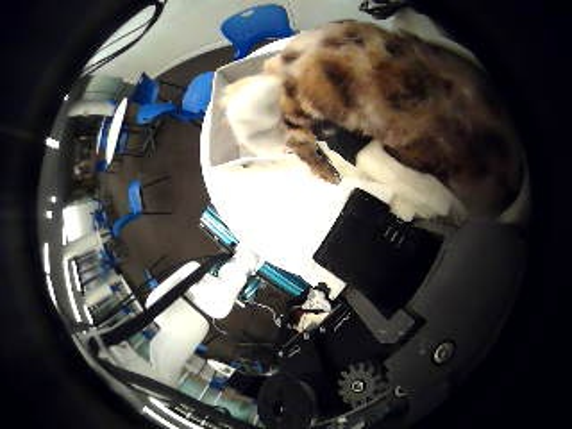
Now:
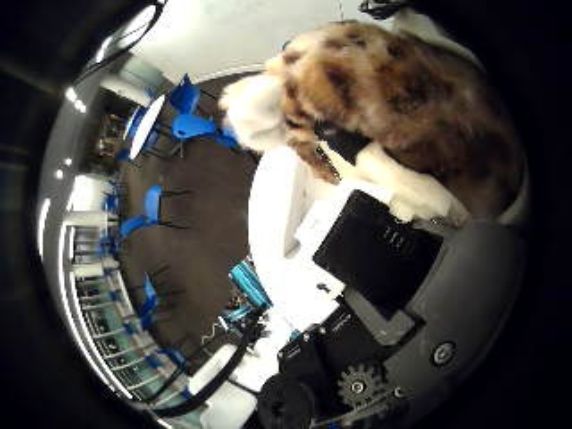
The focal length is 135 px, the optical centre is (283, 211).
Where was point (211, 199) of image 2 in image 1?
[188, 178]
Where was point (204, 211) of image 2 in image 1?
[184, 192]
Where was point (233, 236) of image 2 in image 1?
hidden
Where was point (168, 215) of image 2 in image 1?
[152, 205]
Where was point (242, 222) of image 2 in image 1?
hidden
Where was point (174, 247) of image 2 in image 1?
[165, 235]
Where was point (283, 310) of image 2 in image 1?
[243, 238]
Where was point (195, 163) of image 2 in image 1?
[167, 149]
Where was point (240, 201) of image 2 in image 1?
hidden
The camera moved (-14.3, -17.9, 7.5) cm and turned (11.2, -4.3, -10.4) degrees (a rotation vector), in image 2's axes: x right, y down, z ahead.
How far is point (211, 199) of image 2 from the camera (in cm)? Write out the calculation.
Match in image 1: (188, 178)
Lens distortion: too large to triangulate
Estimated depth ≈ 163.3 cm
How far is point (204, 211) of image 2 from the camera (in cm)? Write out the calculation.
Match in image 1: (184, 192)
Lens distortion: too large to triangulate
Estimated depth ≈ 164.9 cm
